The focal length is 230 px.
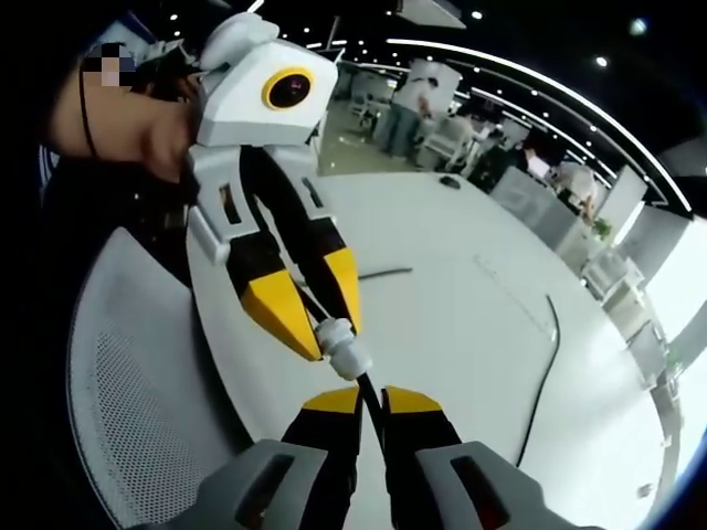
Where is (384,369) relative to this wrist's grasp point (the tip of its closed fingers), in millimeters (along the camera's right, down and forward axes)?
(24, 67, 173)

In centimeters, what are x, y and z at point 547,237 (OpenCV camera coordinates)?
(85.1, -17.0, 83.2)

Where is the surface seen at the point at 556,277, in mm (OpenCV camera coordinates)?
(705, 12, 646)

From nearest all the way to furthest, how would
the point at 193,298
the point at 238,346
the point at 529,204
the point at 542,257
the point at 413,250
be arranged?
the point at 238,346, the point at 193,298, the point at 413,250, the point at 542,257, the point at 529,204

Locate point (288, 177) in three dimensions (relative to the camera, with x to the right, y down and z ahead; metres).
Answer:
(-0.046, -0.059, 0.128)

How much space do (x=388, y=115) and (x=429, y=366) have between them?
3634 mm

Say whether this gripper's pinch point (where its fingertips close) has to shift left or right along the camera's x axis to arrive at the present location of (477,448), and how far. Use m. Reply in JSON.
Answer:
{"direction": "right", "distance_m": 0.029}

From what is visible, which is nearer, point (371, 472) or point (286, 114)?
point (286, 114)

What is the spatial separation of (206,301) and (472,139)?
3.267 meters

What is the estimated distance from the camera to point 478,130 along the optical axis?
260.9cm

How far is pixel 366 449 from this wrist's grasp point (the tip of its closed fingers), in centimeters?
16.8

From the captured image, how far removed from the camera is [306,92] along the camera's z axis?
0.095 m

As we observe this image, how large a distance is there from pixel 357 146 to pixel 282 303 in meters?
3.819

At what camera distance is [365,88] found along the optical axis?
4.045 m

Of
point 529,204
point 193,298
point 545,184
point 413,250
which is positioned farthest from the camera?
point 545,184

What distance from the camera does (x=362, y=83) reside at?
3.983 metres

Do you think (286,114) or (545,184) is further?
(545,184)

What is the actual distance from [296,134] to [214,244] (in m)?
0.088

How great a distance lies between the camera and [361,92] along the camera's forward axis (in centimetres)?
378.0

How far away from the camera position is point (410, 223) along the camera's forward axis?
0.577 m

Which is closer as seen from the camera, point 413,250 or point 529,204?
point 413,250

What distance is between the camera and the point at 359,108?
12.197ft

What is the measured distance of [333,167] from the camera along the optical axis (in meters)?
2.553

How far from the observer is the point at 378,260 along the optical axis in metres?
0.449

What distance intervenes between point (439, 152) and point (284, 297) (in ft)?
9.856

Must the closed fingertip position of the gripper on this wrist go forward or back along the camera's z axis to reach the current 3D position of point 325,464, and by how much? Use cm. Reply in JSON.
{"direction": "back", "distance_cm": 7.8}

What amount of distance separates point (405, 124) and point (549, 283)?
3128mm
